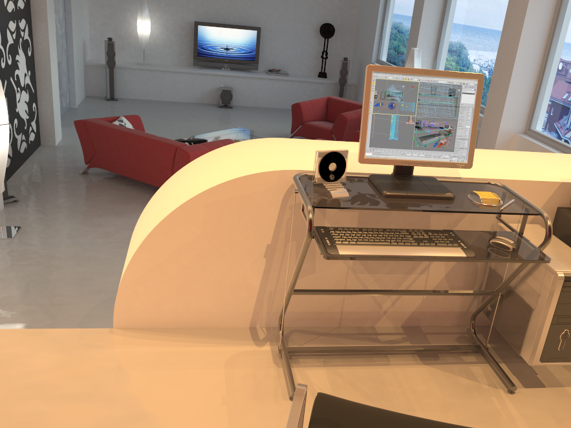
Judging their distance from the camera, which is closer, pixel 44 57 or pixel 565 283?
pixel 565 283

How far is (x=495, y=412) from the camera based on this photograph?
2142 millimetres

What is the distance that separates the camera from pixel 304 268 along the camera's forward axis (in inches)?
97.3

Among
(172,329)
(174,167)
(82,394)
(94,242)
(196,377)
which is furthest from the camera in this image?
(174,167)

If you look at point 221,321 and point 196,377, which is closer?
point 196,377

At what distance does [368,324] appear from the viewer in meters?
2.63

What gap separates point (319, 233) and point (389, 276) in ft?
2.24

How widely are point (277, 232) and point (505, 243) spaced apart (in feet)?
2.94

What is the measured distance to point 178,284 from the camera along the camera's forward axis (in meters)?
2.42

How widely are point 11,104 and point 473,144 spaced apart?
6208mm

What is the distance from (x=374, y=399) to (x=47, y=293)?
3248 mm

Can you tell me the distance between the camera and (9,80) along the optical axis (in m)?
6.75

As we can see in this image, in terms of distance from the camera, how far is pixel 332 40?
12436 mm

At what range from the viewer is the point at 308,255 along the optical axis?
8.04 ft

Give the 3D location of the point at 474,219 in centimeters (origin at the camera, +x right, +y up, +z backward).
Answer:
(83, -2, -250)

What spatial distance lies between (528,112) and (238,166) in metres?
4.64

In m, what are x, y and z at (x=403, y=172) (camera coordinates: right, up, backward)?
(0.47, 0.17, -2.29)

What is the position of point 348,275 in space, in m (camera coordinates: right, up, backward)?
(0.28, -0.27, -2.51)

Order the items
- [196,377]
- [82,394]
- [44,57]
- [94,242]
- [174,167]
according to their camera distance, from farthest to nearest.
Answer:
[44,57], [174,167], [94,242], [196,377], [82,394]

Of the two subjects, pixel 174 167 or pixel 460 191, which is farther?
pixel 174 167

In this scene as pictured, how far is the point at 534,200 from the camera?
8.21 ft

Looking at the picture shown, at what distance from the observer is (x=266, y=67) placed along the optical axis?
12.5 metres

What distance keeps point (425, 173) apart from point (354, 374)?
88cm
